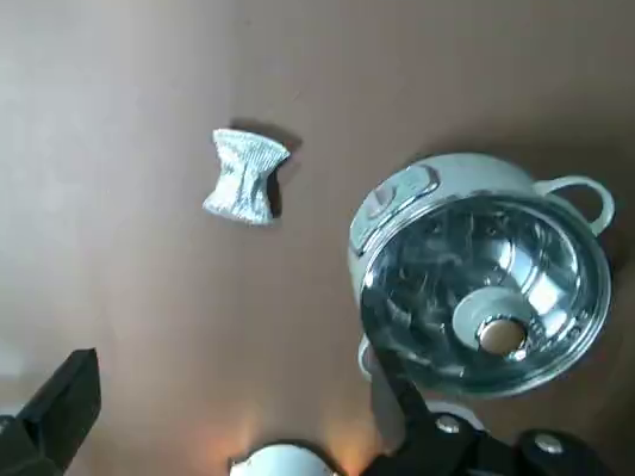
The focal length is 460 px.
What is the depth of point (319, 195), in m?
0.586
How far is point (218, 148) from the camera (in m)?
0.564
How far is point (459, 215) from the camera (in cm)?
54.8
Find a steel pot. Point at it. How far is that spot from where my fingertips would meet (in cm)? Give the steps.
Where the fingertips would meet: pixel (239, 353), depth ≈ 15.6 cm
Steel pot: pixel (481, 276), depth ≈ 55.9 cm
Ahead = object depth - fingertip depth = 55.9 - 15.6 = 40.3 cm
Right of the fingertips ≈ 27.3 cm
Down from the fingertips ≈ 4.8 cm
Distance = sqrt(ahead^2 + right^2 + down^2) = sqrt(40.3^2 + 27.3^2 + 4.8^2) = 48.9 cm
